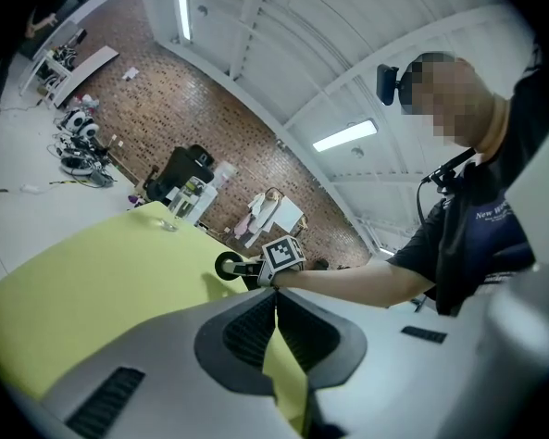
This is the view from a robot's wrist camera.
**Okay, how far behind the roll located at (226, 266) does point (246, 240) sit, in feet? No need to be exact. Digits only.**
7

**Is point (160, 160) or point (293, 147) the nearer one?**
point (160, 160)

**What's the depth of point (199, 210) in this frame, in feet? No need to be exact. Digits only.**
7

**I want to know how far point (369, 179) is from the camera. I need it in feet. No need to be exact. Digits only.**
8

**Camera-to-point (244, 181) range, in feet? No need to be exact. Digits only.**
8

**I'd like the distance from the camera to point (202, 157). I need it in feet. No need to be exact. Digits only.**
4

